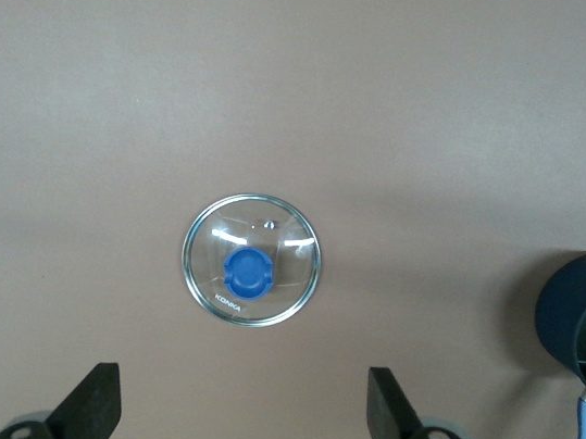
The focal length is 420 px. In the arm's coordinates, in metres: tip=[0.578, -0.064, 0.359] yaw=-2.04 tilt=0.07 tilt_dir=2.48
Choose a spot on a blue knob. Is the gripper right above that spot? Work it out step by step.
Blue knob: at (247, 265)
Where the gripper would land: (266, 236)
Gap right in the picture ≈ -0.021 m
Gap up in the picture ≈ -0.024 m
Picture right, in the arm's axes = (cos(yaw), sin(yaw)) = (cos(-2.04), sin(-2.04)) = (-0.452, -0.892)
Picture up, in the arm's axes = (-sin(yaw), cos(yaw)) = (0.892, -0.452)
Move = gap right × picture right + gap up × picture up = -0.021 × (-0.452, -0.892) + (-0.024) × (0.892, -0.452) = (-0.012, 0.030) m
Goal = tip + move = (0.578, -0.064) + (-0.012, 0.030) = (0.566, -0.034) m
Length of the move = √((-0.012)² + 0.030²) = 0.032 m
Lined up (within 0.02 m)? 0.032 ≥ 0.02, so no
